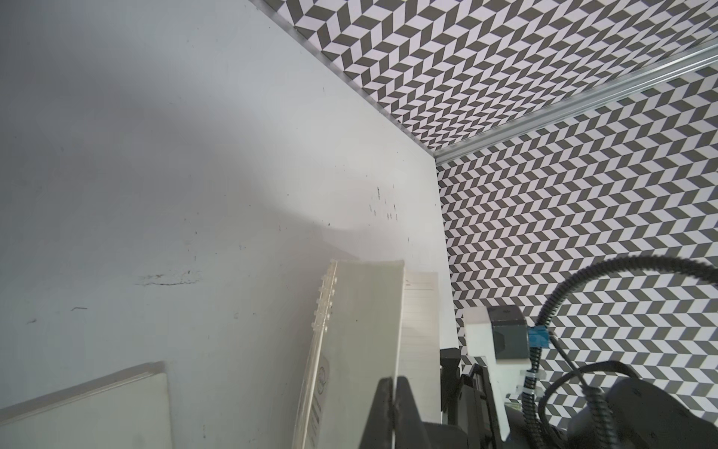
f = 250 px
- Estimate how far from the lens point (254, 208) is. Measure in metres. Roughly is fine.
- Around 0.25 m.
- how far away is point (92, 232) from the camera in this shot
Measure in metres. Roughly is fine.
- Around 0.16 m.
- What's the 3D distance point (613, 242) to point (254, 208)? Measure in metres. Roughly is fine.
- Around 0.75 m.
